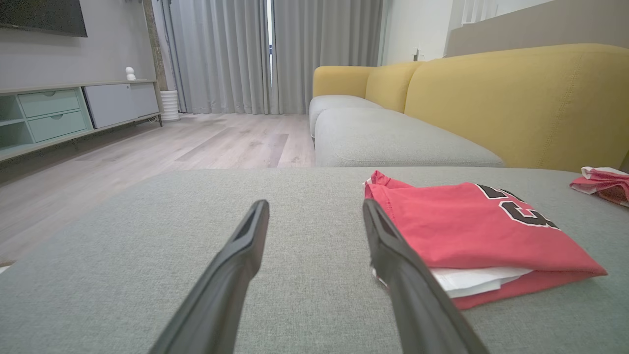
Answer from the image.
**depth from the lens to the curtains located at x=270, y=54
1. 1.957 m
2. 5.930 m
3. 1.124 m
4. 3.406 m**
4. 3.406 m

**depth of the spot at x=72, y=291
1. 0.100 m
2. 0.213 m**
2. 0.213 m

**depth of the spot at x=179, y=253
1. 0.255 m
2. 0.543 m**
1. 0.255 m

